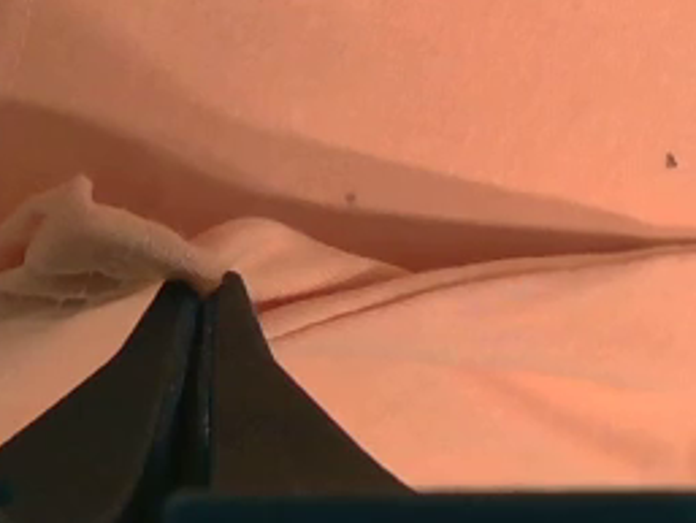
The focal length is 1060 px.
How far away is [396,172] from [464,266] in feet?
0.104

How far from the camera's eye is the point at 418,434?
24.7 centimetres

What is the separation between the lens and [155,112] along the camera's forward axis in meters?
0.172

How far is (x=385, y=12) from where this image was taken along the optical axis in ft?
0.601

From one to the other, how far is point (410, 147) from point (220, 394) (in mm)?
112

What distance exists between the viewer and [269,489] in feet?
0.258

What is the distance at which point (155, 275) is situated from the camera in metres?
0.167

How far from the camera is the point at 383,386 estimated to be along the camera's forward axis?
23.2 cm

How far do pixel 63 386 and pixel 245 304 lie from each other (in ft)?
0.234

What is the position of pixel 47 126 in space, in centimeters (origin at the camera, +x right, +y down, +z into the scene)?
(-4.8, -2.1, 16.4)

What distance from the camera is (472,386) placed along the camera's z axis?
0.813 feet

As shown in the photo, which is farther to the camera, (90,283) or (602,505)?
(90,283)

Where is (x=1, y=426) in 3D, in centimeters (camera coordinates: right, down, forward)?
(-6.2, 2.9, 18.6)

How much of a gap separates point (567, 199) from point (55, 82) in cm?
11.8

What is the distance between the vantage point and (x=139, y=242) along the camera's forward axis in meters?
0.160

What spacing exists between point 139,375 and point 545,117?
0.442 ft

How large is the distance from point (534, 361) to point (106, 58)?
0.134 metres

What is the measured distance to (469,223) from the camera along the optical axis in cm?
22.2

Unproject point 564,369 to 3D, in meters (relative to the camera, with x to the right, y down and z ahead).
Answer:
(0.051, 0.025, 0.263)

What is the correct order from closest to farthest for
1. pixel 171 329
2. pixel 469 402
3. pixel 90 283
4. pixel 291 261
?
1. pixel 171 329
2. pixel 90 283
3. pixel 291 261
4. pixel 469 402

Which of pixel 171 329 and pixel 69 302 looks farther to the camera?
pixel 69 302

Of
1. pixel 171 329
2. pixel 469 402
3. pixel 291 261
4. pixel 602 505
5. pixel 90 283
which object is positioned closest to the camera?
pixel 602 505
